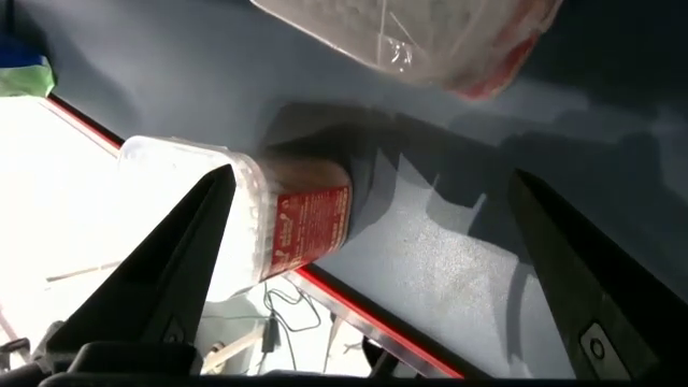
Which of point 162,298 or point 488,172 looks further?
point 488,172

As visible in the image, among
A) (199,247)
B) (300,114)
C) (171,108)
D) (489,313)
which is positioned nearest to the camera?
(199,247)

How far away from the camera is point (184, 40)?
25.2 centimetres

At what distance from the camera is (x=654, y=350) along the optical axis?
0.203 ft

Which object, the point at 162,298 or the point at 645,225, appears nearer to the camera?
the point at 162,298

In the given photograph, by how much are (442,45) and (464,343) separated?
152mm

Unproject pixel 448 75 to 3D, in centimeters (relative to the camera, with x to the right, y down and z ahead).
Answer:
(2.9, -3.2, 9.5)

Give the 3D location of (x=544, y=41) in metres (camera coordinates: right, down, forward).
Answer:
(0.084, -0.063, 0.145)

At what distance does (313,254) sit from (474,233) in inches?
3.19

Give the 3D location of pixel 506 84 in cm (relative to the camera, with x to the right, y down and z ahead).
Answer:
(7.2, -4.7, 15.2)

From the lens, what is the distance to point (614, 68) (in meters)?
0.135

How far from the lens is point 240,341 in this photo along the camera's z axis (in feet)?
4.132

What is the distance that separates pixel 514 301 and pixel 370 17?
0.143m

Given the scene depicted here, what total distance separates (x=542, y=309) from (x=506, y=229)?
40mm

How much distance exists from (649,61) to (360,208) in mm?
138

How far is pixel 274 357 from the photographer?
127.0cm

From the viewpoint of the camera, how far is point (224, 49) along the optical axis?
23.5cm

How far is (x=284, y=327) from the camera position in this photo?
1237 millimetres

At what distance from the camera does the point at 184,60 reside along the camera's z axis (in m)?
0.254

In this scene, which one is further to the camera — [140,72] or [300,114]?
[140,72]

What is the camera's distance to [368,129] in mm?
194

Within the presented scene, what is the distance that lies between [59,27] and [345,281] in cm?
35.8

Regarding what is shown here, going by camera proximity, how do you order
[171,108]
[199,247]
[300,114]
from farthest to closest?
[171,108], [300,114], [199,247]
